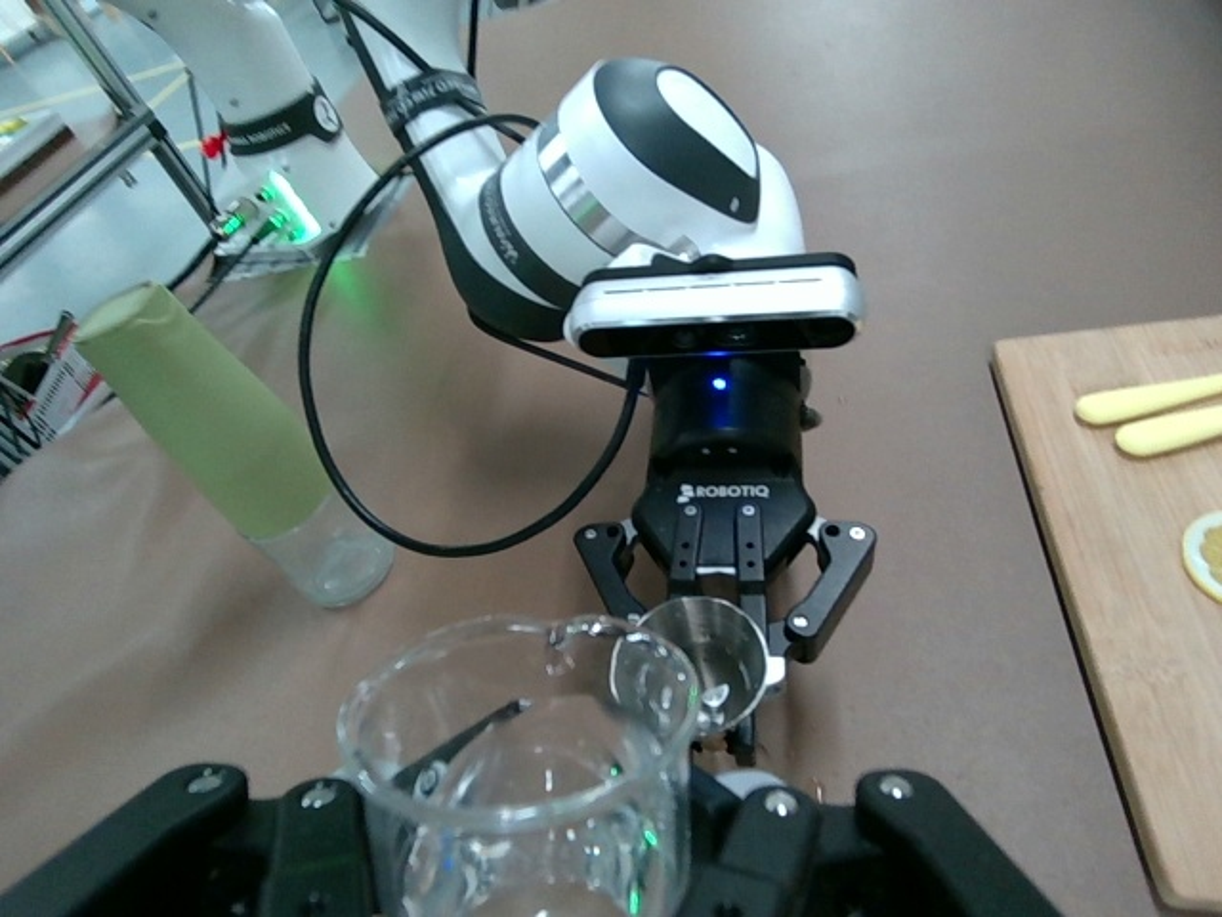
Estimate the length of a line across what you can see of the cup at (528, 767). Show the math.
Physical size: about 5.1 cm
Endpoints: (346, 767), (688, 767)
Apparent size = 688 - 346 = 342 px
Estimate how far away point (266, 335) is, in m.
0.780
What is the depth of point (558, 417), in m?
0.578
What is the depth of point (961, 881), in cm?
8.4
